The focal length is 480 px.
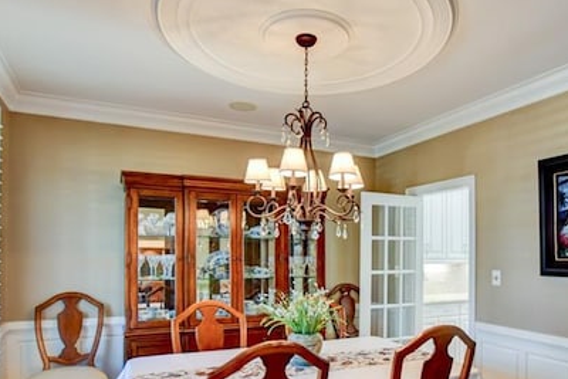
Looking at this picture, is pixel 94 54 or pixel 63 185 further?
pixel 63 185

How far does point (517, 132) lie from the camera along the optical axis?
3.46 metres

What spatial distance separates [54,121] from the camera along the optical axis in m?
4.16

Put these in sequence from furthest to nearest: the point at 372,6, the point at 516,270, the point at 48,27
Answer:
the point at 516,270, the point at 48,27, the point at 372,6

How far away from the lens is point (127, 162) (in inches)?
171

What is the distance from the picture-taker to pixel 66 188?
4136mm

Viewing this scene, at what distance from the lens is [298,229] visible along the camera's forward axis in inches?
112

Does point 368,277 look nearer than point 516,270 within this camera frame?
No

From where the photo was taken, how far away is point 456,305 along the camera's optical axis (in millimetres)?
5303

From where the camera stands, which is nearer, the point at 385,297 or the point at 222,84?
the point at 222,84

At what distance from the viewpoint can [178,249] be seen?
3.97 meters

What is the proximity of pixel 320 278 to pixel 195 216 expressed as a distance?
53.6 inches

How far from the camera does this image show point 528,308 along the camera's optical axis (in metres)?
3.25

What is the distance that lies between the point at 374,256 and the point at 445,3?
2.71 m

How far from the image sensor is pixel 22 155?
4049 mm

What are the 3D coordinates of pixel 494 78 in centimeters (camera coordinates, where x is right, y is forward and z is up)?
(147, 325, 77)

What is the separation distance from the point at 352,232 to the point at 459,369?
2.72 metres

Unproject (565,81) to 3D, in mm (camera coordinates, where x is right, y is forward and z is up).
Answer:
(1891, 3076, 722)

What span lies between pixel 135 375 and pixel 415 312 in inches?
115

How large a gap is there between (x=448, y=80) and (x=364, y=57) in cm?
77

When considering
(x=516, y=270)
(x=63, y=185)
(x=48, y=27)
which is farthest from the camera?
(x=63, y=185)

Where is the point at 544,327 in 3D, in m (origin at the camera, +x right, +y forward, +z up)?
(1.82, 3.11, -0.96)

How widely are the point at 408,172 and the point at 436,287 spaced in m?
1.61
